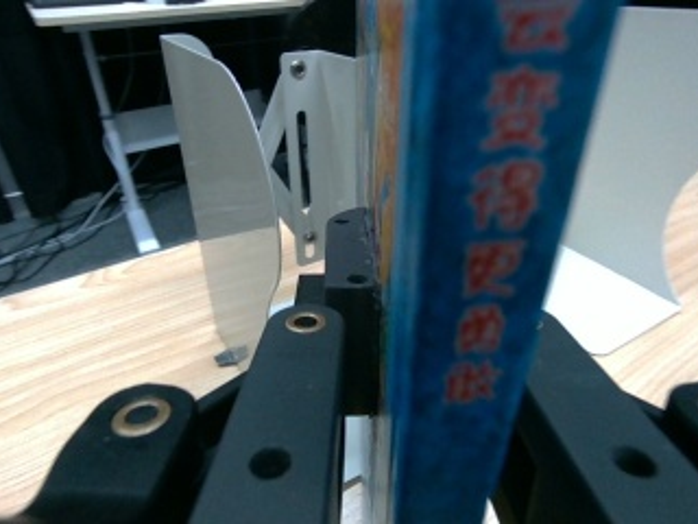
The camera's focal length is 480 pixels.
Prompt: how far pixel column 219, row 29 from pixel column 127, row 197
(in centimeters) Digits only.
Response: 72

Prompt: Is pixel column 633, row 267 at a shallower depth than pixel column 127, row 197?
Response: Yes.

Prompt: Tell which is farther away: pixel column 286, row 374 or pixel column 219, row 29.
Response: pixel column 219, row 29

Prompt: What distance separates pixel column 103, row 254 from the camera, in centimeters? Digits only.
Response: 160

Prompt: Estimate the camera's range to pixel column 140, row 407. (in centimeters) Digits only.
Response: 6

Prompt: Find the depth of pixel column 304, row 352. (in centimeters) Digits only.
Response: 7

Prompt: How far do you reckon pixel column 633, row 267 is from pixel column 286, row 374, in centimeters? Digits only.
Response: 33

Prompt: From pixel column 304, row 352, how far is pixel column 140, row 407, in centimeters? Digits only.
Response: 2

